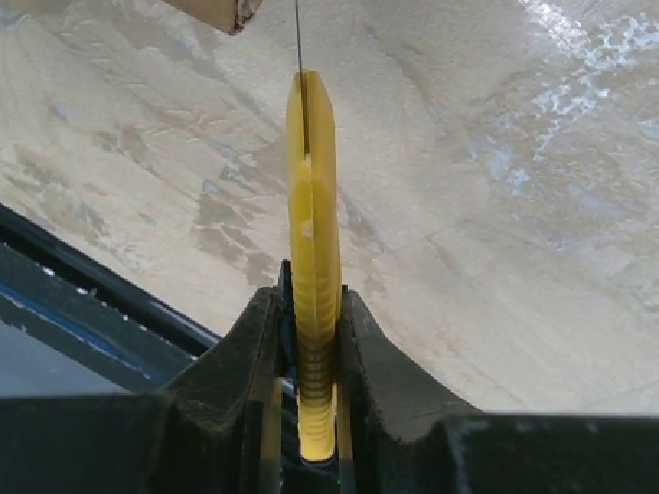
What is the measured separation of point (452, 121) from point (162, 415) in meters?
0.173

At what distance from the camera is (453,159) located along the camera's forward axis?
20.6cm

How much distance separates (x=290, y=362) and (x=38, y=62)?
0.611 ft

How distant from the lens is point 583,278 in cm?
23.2

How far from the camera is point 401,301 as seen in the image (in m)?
0.280

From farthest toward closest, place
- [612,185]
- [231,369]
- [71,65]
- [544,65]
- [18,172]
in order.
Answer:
[18,172], [71,65], [612,185], [544,65], [231,369]

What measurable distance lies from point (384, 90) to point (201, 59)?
69 mm

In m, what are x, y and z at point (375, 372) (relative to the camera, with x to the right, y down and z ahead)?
(0.007, 0.019, 0.088)

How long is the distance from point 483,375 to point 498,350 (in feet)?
0.087

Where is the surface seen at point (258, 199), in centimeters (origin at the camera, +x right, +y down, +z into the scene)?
(-3.2, -2.1, 25.4)

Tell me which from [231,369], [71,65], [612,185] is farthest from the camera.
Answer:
[71,65]

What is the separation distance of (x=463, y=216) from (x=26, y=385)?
49.0cm

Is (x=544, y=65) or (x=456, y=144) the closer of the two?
(x=544, y=65)

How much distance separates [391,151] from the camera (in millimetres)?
212

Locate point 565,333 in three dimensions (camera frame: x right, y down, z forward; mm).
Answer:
(107, 39, 261)

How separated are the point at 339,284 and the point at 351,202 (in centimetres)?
13.0

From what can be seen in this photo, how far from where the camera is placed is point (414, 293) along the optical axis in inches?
10.71

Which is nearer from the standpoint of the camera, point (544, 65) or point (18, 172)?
point (544, 65)

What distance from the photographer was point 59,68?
229 millimetres

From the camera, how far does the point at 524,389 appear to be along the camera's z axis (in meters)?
0.306

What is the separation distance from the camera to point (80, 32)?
0.212 metres

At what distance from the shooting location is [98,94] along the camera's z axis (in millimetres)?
234

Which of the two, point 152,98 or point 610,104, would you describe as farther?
point 152,98
